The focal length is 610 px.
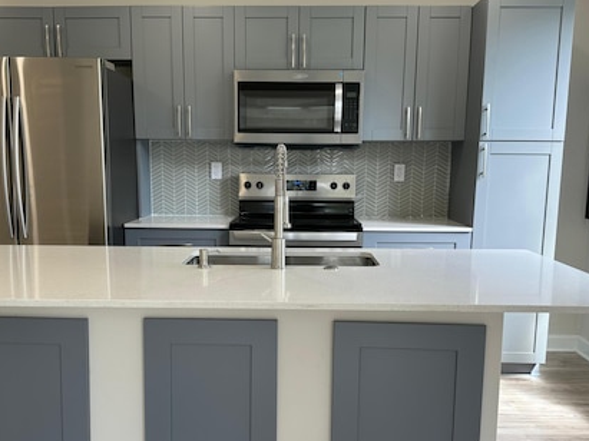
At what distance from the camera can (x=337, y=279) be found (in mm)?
1863

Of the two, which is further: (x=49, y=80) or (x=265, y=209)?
(x=265, y=209)

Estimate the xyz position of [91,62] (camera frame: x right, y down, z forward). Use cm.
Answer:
(-109, -84, 329)

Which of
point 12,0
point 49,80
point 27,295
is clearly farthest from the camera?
point 12,0

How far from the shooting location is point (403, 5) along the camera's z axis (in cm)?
387

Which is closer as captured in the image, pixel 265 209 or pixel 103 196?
pixel 103 196

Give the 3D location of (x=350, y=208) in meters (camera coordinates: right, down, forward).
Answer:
(0.37, -0.08, 4.08)

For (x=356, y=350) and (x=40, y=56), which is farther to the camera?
(x=40, y=56)

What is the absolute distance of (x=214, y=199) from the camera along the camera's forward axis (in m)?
4.14

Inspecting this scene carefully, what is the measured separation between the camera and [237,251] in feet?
7.83

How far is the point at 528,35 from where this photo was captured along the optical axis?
3506mm

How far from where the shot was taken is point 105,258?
87.9 inches

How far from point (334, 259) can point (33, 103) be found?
1943 millimetres

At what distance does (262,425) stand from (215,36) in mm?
2603

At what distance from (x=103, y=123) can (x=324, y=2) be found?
1.64 metres

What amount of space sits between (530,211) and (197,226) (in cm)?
195

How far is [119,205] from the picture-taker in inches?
139

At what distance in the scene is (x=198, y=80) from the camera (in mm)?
3756

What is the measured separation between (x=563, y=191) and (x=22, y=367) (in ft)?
11.6

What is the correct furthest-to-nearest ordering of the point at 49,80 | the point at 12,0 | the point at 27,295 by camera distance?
1. the point at 12,0
2. the point at 49,80
3. the point at 27,295

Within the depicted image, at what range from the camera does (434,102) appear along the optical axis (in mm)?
3763

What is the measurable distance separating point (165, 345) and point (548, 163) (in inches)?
104

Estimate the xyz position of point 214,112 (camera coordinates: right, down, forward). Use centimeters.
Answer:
(-50, -66, 377)
